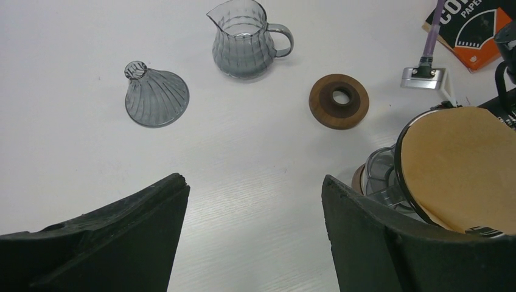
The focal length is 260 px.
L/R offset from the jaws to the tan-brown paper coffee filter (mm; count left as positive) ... -152
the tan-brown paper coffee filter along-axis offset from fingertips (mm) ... 47
